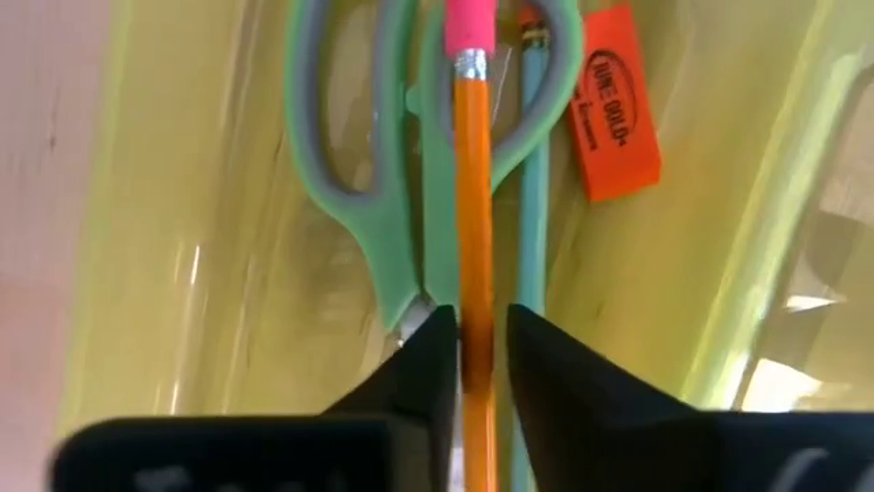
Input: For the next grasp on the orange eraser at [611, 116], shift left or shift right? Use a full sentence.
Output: With the gripper as reference, the orange eraser at [611, 116] sits to the right.
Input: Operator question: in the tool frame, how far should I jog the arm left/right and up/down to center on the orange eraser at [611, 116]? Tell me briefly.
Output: You'd move 3.4 centimetres to the right and 4.7 centimetres up.
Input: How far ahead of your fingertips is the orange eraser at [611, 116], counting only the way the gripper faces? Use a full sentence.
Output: Ignoring sideways offset, the orange eraser at [611, 116] is ahead of the fingertips along the gripper's axis by 2.7 centimetres.
